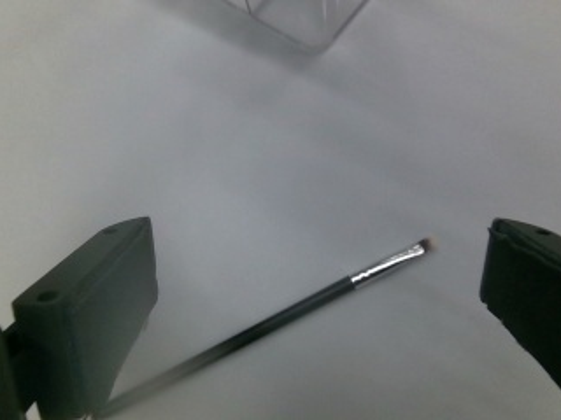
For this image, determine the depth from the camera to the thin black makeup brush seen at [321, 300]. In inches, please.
Roughly 5.8 in.
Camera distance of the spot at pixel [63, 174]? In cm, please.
I'd say 18.3 cm.
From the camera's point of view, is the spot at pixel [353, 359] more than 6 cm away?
yes
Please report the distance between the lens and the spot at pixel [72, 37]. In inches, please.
Depth: 8.0 in.
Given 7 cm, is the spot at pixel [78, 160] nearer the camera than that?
no
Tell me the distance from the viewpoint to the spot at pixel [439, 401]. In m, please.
Roughly 0.134 m from the viewpoint.
